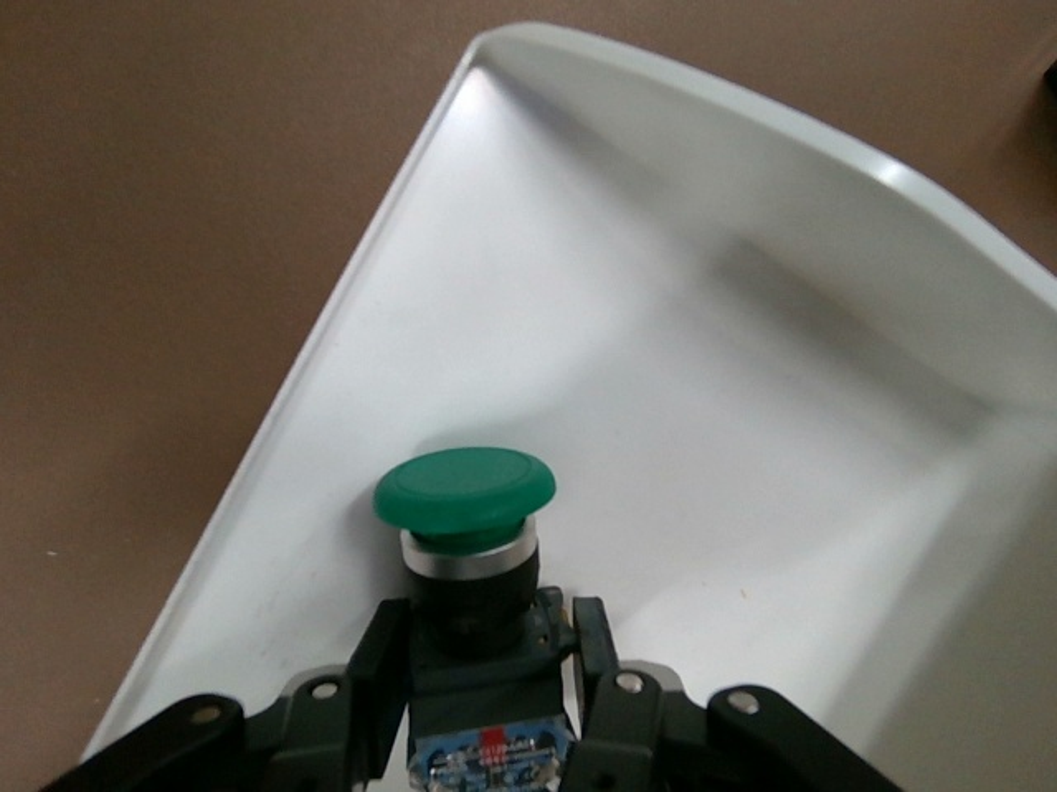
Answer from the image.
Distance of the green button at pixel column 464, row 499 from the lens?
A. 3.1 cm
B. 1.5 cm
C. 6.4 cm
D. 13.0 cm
D
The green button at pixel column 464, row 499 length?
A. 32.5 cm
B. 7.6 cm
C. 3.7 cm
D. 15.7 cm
C
